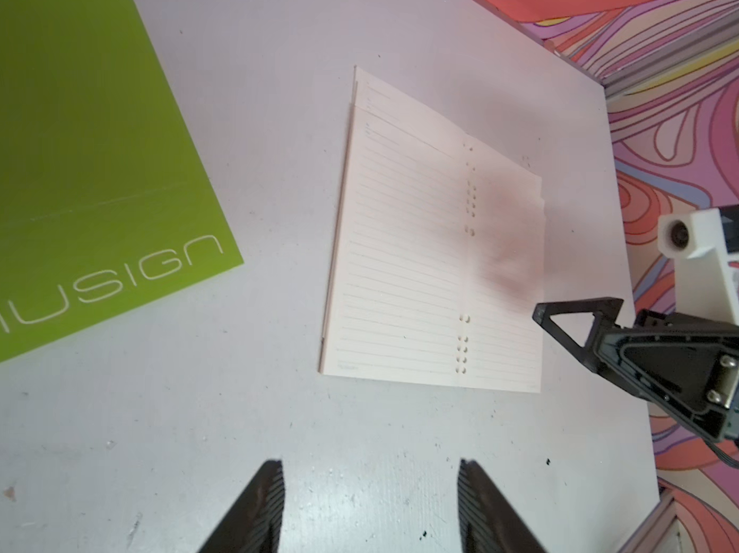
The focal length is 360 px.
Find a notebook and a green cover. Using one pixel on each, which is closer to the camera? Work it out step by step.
Notebook: at (441, 221), depth ≈ 35.5 cm
Green cover: at (31, 176), depth ≈ 16.5 cm
Depths: 16.5 < 35.5
Closer: green cover
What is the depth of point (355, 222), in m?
0.295
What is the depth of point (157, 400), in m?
0.203
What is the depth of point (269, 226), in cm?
25.3
